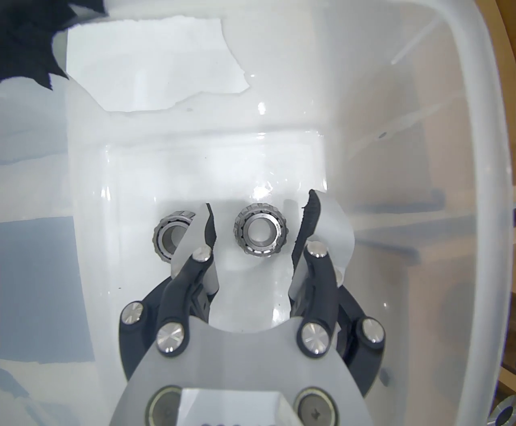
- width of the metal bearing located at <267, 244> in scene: 0.036 m
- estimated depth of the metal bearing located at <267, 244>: 0.132 m
